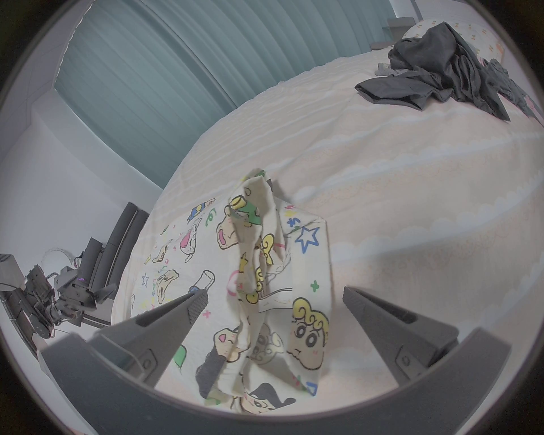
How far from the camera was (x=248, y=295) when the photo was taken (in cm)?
11.1

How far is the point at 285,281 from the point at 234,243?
52 millimetres

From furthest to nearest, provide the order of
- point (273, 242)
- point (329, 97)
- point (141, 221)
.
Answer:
point (141, 221), point (329, 97), point (273, 242)

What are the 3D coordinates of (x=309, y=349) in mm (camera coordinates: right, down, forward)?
(23, 82, 71)

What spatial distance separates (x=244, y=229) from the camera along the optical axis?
0.416 ft

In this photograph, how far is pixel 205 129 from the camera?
128.1 centimetres

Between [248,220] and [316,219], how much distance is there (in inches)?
2.44

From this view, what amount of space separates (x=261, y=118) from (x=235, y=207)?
43.7cm

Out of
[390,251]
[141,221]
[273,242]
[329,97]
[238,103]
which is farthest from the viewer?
[141,221]

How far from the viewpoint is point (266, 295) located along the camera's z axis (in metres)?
0.114

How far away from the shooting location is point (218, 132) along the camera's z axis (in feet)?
2.278

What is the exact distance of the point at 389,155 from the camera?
0.404 feet

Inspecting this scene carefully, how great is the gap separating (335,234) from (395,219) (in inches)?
2.05

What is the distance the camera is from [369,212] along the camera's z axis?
0.110 m

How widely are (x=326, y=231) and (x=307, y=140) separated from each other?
0.164m

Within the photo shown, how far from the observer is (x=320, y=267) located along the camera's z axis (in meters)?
0.105

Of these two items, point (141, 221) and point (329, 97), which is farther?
point (141, 221)

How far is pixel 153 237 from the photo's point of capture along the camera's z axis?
0.390m

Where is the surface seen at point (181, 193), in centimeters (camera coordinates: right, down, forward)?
(-29.3, -7.8, 42.8)

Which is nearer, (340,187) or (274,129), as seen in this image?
(340,187)

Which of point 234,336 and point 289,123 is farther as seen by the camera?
point 289,123

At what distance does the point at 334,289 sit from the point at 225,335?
0.310ft

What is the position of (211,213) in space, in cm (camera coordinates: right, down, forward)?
(-5.9, -0.5, 13.9)
